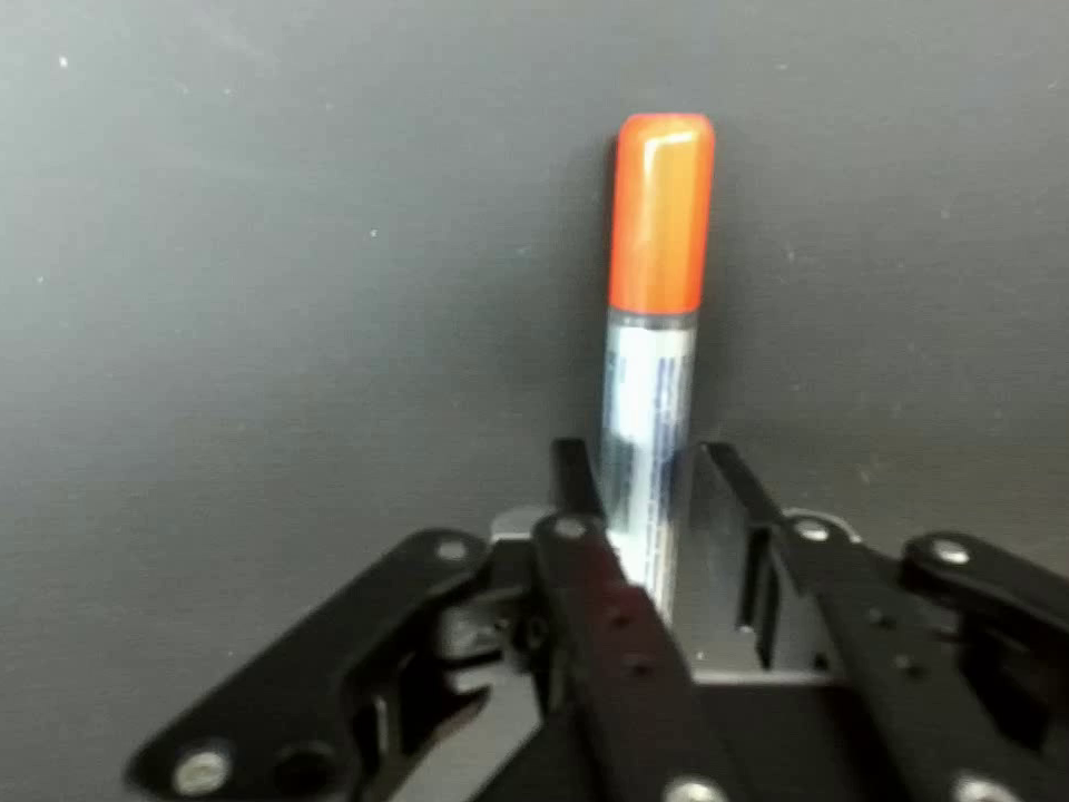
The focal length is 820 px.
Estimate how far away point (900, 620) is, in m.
0.098
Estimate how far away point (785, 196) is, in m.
0.169
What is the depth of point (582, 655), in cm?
9.1
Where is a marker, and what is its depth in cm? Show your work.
Pixel: (658, 266)
Opposite edges: (605, 362), (693, 367)
Size in pixels = sqrt((693 - 605)^2 + (367 - 362)^2) = 88 px
Actual size ≈ 1.8 cm
Depth = focal length * actual size / size in pixels = 820 * 1.8 / 88 = 16.8 cm
